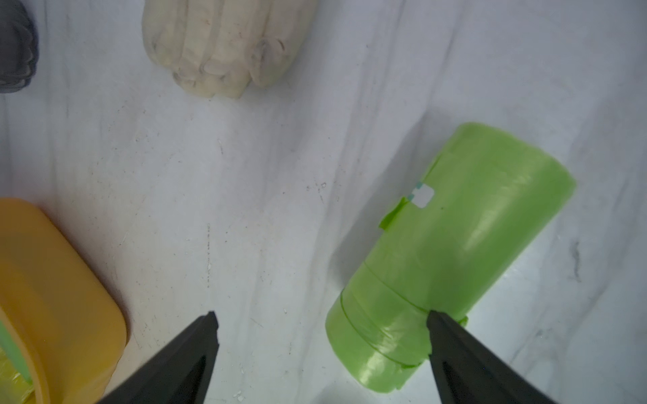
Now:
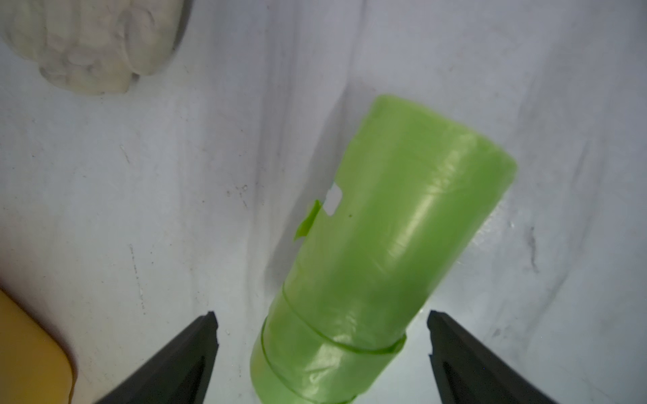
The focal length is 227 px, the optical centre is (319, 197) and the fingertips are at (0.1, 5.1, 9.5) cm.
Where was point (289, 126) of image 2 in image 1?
[372, 138]
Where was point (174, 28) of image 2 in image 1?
[294, 55]
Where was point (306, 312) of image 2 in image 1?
[392, 281]
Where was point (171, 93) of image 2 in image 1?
[272, 103]
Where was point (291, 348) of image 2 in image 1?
[375, 309]
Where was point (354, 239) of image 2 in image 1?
[443, 226]
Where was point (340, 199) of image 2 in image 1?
[432, 195]
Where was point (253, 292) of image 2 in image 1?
[315, 276]
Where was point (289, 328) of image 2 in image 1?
[374, 292]
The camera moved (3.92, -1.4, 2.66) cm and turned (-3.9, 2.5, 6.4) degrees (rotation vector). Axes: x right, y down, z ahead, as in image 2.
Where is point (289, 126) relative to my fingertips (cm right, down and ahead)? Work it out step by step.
Match in image 1: (372, 138)
Lens distortion: small
Without the rotation = (372, 138) rotated by (3.9, -2.5, -6.4) degrees = (355, 117)
Disparity in x = 355 - 289 = 66 px
Pixels from centre = 355 - 319 = 36 px
Depth = (focal length * move right - pixels from centre * move ahead) / disparity = (227 * 3.92 - 36 * 2.66) / 66 = (889.84 - 95.76) / 66 = 794.08 / 66 = 12.0 cm
Right of the camera ≈ -1.6 cm
Down from the camera ≈ -3.5 cm
From the fingertips = (right, down, depth) - fingertips = (-1.6, -3.5, 12.0) - (0.1, 5.1, 9.5) = (-1.7, -8.6, 2.5) cm
Would closing now pinch that exact spot? no
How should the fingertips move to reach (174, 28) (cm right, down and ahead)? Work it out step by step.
Match in image 1: (294, 55)
Lens distortion: small
Without the rotation = (294, 55) rotated by (3.9, -2.5, -6.4) degrees = (265, 36)
Disparity in x = 265 - 174 = 91 px
Pixels from centre = 265 - 319 = -54 px
Depth = (focal length * move right - pixels from centre * move ahead) / disparity = (227 * 3.92 - (-54) * 2.66) / 91 = (889.84 - (-143.64)) / 91 = 1033.48 / 91 = 11.4 cm
Right of the camera ≈ -7.4 cm
Down from the camera ≈ -8.0 cm
From the fingertips = (right, down, depth) - fingertips = (-7.4, -8.0, 11.4) - (0.1, 5.1, 9.5) = (-7.5, -13.1, 1.9) cm
Would closing now pinch that exact spot? no
